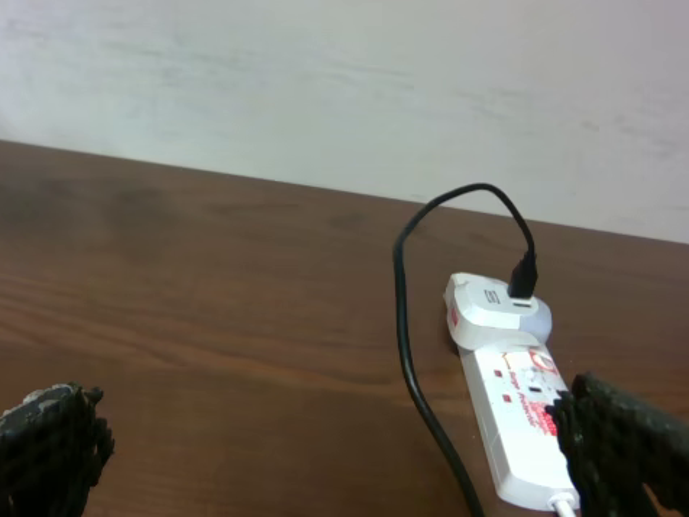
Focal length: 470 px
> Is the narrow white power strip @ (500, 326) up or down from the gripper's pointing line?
down
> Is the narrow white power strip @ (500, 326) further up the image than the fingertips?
yes
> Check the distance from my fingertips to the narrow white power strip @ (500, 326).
11.1 inches
